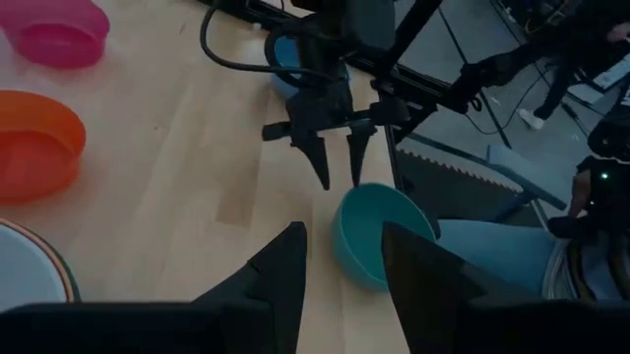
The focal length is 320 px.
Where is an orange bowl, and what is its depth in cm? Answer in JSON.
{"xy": [42, 129], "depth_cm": 34.9}
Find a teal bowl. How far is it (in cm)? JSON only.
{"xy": [375, 205], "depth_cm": 45.4}
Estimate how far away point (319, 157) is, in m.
0.42
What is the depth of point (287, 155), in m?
0.51
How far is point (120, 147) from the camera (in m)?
0.39
